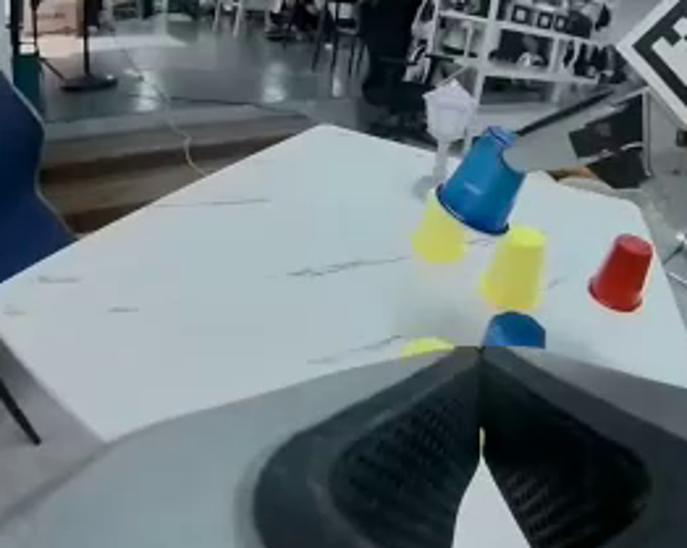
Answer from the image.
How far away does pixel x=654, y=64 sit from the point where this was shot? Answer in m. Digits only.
0.149
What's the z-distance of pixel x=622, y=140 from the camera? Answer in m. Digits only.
0.196
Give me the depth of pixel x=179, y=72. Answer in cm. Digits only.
322.5
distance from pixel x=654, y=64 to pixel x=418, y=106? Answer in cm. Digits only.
275.1
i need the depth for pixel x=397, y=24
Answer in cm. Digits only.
232.7
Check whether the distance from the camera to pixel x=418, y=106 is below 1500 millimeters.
No.
